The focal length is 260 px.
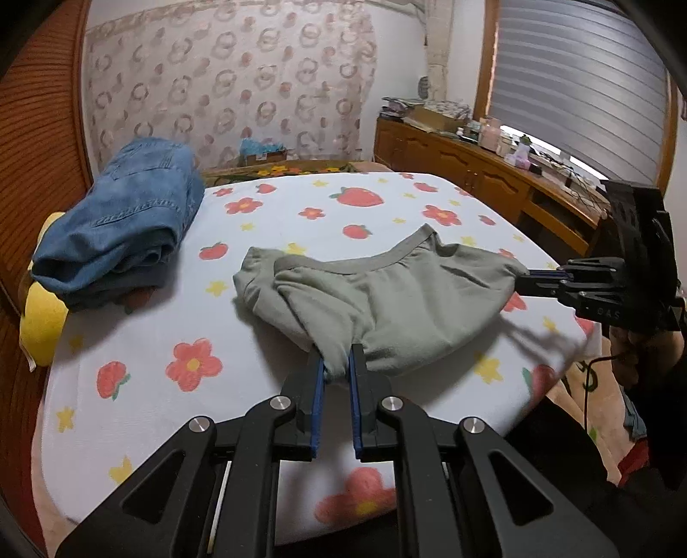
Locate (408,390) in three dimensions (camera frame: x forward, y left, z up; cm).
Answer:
(16.0, -4.7, -6.7)

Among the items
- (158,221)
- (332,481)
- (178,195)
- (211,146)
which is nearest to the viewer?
(332,481)

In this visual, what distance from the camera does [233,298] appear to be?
8.20 inches

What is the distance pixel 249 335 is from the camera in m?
0.18

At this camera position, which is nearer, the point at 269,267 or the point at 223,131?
the point at 269,267

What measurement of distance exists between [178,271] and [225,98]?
72.92 inches

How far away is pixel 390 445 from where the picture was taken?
0.06 m

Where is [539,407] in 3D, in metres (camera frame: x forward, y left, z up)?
(0.159, -0.174, -0.102)

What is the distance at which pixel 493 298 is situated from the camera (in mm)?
177

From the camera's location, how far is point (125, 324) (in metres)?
0.17

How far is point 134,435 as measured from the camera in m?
0.11

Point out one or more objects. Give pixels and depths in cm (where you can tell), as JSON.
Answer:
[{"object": "bed", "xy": [128, 343], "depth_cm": 16.0}, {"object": "green pants", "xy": [386, 300]}]

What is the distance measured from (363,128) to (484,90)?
3.442ft

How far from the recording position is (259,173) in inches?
46.65

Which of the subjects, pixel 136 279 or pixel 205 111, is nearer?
pixel 136 279

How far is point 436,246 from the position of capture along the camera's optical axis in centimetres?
22.6

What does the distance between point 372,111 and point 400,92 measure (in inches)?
13.55

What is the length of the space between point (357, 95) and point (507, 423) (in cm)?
224.7
